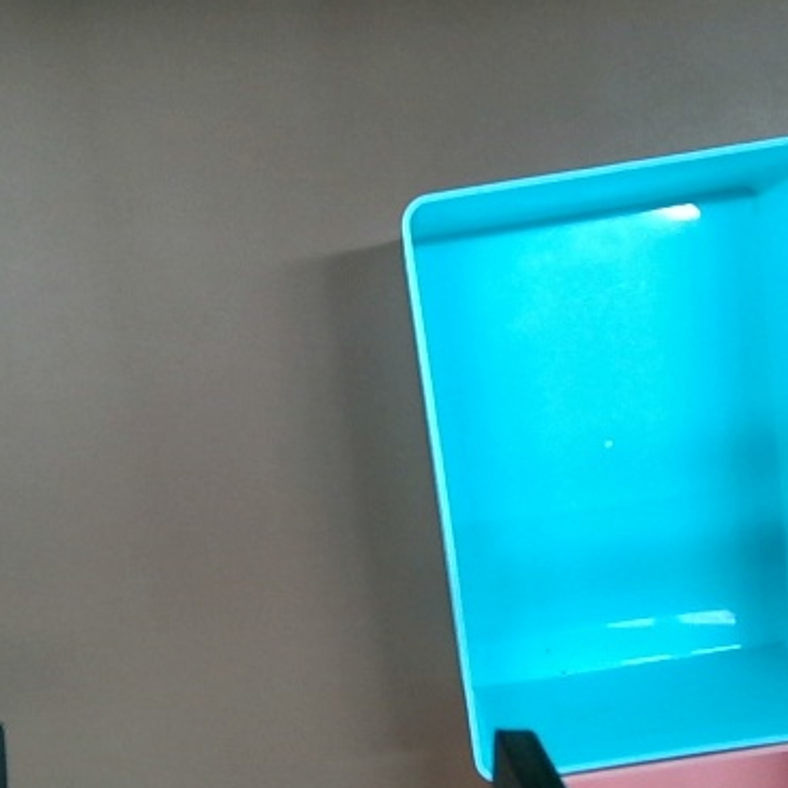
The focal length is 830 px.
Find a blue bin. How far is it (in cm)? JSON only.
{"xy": [656, 337], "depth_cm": 53.1}
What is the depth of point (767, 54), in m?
0.508
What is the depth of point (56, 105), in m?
0.513
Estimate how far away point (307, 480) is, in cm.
54.2
